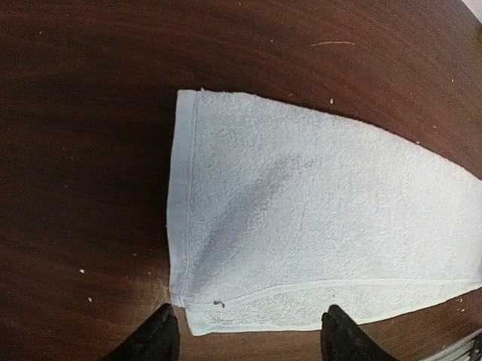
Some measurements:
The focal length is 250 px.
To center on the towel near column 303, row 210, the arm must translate right.
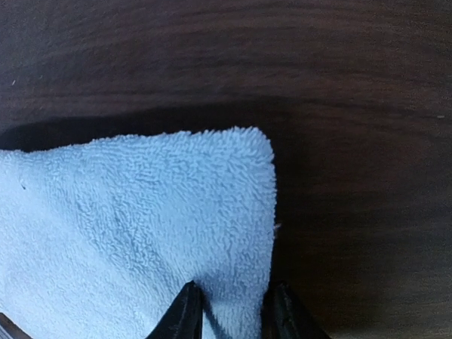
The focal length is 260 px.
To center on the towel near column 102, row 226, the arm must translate left.
